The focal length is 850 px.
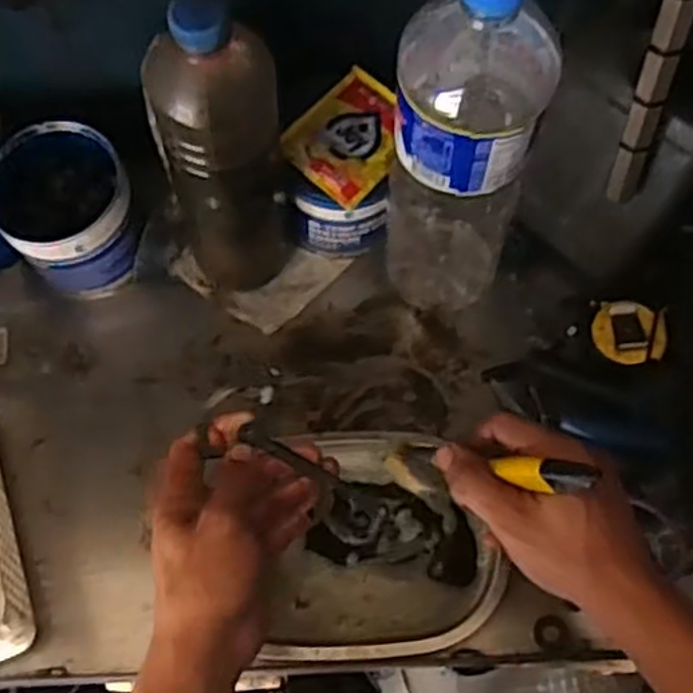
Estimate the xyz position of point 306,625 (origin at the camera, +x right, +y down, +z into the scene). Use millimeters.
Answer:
(-28, 193, 577)

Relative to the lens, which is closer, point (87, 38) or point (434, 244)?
point (87, 38)

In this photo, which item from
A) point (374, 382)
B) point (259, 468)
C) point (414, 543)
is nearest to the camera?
point (259, 468)

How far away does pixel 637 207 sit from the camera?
611 millimetres

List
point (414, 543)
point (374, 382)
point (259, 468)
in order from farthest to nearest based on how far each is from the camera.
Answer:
point (374, 382), point (414, 543), point (259, 468)

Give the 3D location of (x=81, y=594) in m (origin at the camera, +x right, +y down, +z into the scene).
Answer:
(-0.196, 0.183, 0.617)

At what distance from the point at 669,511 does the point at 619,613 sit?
179mm

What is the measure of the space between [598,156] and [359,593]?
0.36m

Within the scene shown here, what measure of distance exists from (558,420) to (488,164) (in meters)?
0.22

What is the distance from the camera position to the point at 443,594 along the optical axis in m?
0.59

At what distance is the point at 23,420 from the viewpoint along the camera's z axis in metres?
0.66

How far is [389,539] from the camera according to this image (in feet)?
1.97

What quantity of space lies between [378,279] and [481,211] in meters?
0.10

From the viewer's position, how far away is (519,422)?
0.49 m

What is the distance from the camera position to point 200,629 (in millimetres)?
428

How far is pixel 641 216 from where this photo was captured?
61.4cm

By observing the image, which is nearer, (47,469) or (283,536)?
(283,536)

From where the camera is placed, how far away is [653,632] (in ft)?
1.41

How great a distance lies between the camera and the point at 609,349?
2.077 ft

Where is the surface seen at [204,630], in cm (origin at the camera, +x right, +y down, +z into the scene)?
(-7.3, 14.6, 42.8)

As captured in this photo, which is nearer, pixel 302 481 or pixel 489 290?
pixel 302 481

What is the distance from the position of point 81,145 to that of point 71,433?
0.22 meters

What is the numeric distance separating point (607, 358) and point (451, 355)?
0.12 meters
